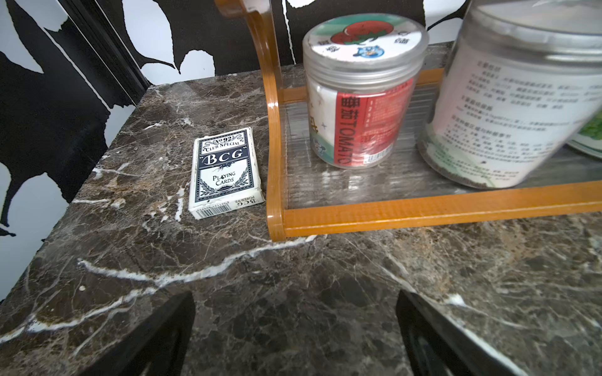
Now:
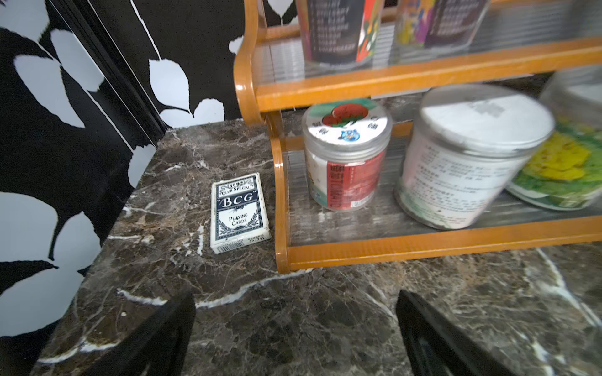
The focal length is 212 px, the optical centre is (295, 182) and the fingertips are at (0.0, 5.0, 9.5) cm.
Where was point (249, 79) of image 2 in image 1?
out of view
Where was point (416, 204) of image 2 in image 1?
[450, 156]
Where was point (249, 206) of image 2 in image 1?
[238, 163]
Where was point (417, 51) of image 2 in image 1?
out of view
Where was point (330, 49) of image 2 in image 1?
out of view
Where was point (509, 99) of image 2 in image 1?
out of view
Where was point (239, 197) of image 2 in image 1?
[226, 154]
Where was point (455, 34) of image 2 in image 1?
out of view
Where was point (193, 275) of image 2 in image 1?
[168, 244]
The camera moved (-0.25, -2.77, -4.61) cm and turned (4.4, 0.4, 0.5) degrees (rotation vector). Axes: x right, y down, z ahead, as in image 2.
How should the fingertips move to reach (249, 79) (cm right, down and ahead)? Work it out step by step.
Same point in image 1: out of view, so can't triangulate
Depth ≈ 12.4 cm
Right of the camera ≈ -2.7 cm
Down from the camera ≈ -5.6 cm
Offset = (right, down, depth) − fingertips = (-2.7, -5.6, 12.4) − (0.0, 5.0, 9.5) = (-2.7, -10.6, 2.9) cm
Would closing now pinch that exact spot? no
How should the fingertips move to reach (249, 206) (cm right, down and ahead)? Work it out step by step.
Same point in image 1: (238, 163)
Lens distortion: small, but non-square pixels can throw off triangulation
Depth ≈ 25.5 cm
Right of the camera ≈ -5.5 cm
Down from the camera ≈ 2.7 cm
Offset = (right, down, depth) − fingertips = (-5.5, 2.7, 25.5) − (0.0, 5.0, 9.5) = (-5.5, -2.3, 16.0) cm
Would closing now pinch that exact spot? no
